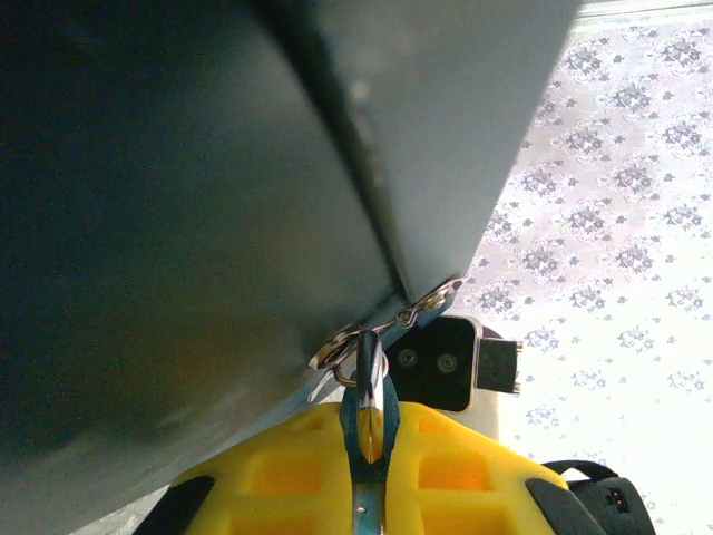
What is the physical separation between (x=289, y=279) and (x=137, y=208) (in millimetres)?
28

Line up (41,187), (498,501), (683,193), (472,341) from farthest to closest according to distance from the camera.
(683,193) > (472,341) > (498,501) > (41,187)

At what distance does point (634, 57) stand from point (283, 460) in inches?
29.92

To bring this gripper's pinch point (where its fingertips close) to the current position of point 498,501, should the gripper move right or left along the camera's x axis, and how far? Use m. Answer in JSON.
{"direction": "right", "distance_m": 0.017}

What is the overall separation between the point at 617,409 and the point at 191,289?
729 mm

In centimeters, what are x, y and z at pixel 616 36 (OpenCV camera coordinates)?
(36.8, -33.5, 62.4)

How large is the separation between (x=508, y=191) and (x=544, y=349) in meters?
0.241

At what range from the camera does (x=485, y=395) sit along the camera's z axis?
189mm

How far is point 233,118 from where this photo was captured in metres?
0.038

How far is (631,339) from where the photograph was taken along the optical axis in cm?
62.7

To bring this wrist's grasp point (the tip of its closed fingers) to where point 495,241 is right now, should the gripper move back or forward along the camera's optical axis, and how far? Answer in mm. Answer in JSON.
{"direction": "forward", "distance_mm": 564}

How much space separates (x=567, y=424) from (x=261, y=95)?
28.43 inches

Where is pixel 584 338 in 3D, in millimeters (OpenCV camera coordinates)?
(326, 103, 637)

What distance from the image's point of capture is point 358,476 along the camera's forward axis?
7.0 centimetres

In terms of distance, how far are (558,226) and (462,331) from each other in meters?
0.520

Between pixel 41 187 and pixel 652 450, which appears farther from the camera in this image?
pixel 652 450

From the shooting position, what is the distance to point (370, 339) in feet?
0.274

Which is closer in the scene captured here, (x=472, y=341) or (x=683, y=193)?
(x=472, y=341)

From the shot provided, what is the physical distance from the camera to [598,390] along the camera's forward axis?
634mm

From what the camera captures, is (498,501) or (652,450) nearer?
(498,501)

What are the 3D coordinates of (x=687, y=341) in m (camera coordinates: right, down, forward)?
(0.464, 0.104, 0.615)

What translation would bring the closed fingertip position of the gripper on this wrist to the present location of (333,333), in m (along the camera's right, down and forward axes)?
(-0.007, -0.021, 0.000)

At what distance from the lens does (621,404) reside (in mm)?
630

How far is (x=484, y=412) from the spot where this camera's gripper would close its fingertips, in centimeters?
11.1

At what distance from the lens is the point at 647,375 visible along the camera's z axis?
0.624 metres

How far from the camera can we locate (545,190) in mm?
645

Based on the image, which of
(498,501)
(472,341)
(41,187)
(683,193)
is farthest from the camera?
(683,193)
